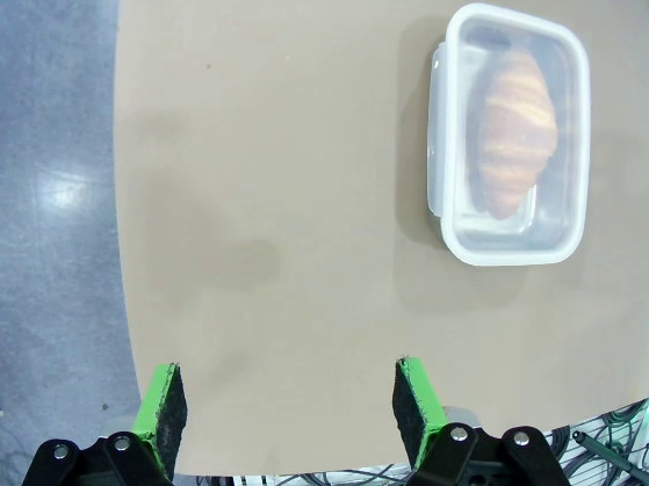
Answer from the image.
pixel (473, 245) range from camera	34.7 centimeters
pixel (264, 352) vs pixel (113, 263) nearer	Pixel (264, 352)
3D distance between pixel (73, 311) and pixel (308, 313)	110.6 centimeters
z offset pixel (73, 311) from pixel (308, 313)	78.7 centimeters
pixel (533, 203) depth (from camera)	35.5 centimeters
